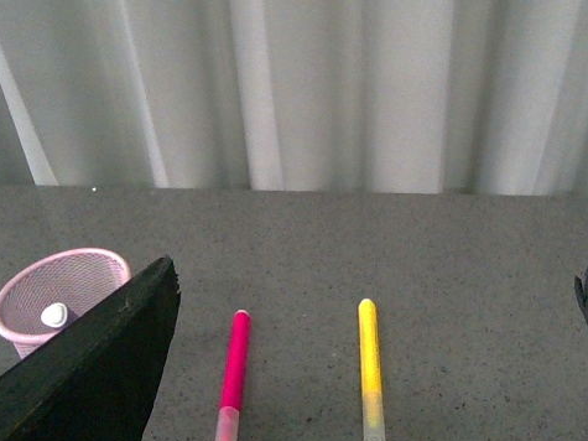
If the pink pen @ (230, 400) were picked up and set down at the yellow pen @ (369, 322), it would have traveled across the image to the right.
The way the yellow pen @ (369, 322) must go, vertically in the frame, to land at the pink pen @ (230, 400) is down.
